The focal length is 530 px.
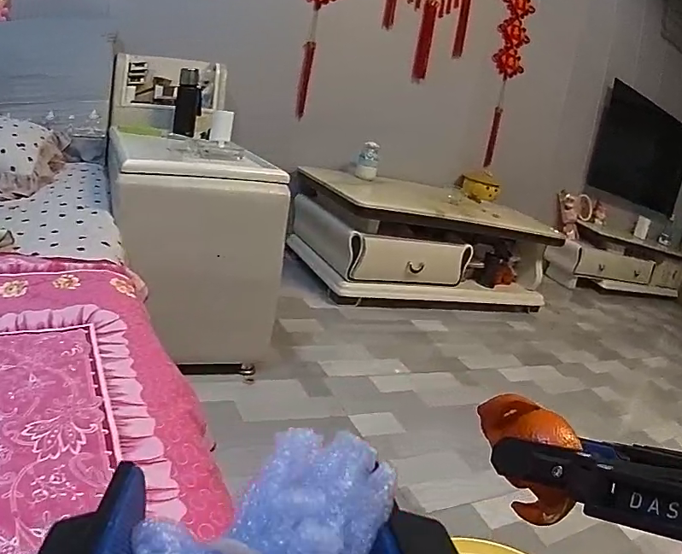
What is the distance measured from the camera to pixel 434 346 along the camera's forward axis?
80.97 inches

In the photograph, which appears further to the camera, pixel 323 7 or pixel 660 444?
pixel 323 7

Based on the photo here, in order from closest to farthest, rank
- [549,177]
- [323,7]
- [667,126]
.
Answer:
[323,7] < [549,177] < [667,126]

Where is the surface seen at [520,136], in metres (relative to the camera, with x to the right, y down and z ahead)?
(1.174, -0.917, 3.179)

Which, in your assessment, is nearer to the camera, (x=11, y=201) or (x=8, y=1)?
(x=11, y=201)

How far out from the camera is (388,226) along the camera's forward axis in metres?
2.29

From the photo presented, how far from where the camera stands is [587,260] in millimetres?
3463

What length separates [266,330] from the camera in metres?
1.51

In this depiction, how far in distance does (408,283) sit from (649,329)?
208.8 centimetres

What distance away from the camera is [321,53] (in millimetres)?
2451

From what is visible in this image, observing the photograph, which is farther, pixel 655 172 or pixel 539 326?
pixel 655 172

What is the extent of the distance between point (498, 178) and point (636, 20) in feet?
6.55

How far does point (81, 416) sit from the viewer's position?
0.44m

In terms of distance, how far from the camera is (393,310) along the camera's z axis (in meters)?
2.29

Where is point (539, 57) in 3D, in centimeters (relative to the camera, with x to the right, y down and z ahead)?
(131.9, -142.6, 302.8)

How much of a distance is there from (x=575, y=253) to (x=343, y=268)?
2038 mm

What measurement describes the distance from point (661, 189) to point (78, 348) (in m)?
4.79

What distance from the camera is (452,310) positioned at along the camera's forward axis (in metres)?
2.48

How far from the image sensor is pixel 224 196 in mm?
1309

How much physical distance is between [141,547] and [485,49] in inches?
127.20

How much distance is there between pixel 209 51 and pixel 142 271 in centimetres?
139.8

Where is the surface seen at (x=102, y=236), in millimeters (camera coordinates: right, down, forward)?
(-520, -100, 1075)

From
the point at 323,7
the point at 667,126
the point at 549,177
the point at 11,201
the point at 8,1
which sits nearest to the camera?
the point at 11,201
